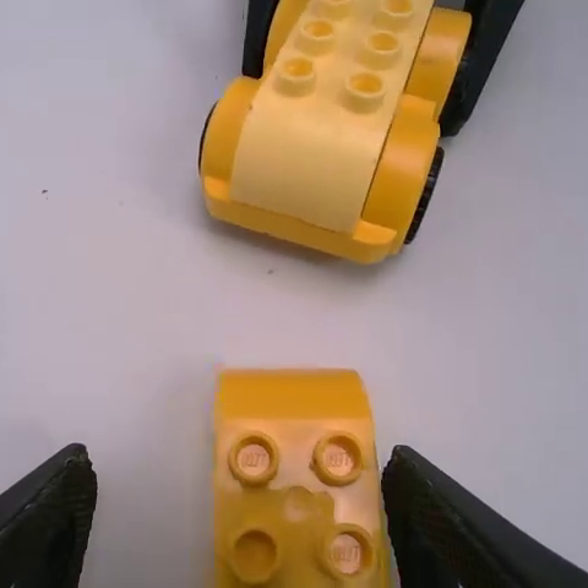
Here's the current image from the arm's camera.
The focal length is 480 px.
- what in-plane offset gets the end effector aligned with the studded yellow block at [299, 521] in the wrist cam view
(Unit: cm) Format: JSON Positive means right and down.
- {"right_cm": 1, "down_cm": 0}
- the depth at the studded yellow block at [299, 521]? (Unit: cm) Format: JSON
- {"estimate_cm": 9}
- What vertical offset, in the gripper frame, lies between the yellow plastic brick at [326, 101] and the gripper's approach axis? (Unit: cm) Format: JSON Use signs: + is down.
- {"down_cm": -7}
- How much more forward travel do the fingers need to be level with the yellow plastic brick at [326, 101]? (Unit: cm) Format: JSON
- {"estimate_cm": 5}
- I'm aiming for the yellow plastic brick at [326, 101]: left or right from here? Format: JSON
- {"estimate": "right"}
